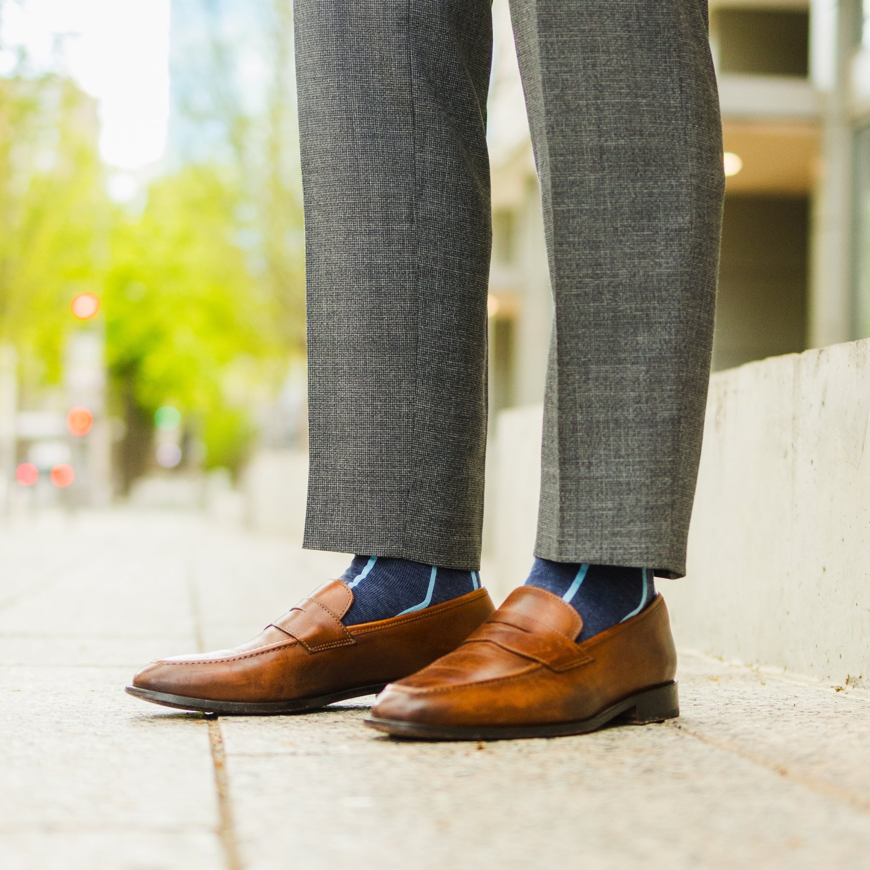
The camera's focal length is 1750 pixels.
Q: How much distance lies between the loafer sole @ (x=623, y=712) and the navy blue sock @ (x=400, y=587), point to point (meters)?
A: 0.20
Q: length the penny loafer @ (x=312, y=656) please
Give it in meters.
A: 0.29
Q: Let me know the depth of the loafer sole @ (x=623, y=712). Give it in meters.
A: 1.30
